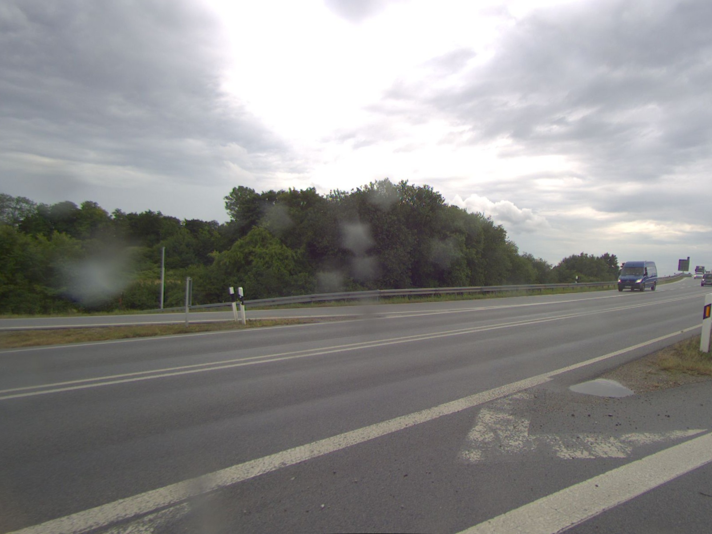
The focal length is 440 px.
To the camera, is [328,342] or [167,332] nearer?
[328,342]

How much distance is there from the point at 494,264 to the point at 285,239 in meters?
25.5

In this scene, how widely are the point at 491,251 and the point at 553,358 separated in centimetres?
4309

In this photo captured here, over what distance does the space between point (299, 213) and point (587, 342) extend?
105 feet

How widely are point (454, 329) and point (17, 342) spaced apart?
946cm

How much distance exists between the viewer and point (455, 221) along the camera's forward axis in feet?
141

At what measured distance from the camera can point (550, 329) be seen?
10544 millimetres

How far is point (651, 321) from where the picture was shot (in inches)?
341

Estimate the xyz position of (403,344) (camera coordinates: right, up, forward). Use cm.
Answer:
(93, -143, 841)

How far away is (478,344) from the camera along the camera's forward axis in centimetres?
830

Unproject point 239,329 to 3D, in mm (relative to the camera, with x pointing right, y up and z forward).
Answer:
(-2892, -1500, 11057)

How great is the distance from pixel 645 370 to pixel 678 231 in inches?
161

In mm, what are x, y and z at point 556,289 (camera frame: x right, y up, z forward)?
(15723, -1683, 33459)

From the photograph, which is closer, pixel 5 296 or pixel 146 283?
pixel 5 296

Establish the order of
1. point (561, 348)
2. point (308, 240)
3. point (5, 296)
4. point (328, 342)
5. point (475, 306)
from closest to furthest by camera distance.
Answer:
1. point (561, 348)
2. point (328, 342)
3. point (475, 306)
4. point (5, 296)
5. point (308, 240)

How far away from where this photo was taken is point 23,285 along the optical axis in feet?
103

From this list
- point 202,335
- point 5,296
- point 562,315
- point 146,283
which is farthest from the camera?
point 146,283

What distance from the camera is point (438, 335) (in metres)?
9.65

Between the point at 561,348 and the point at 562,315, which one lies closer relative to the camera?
the point at 561,348

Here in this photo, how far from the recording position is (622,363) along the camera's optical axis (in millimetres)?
6587

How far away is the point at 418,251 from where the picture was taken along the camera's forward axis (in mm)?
39151

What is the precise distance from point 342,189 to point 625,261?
26.7 m

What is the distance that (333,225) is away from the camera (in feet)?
114
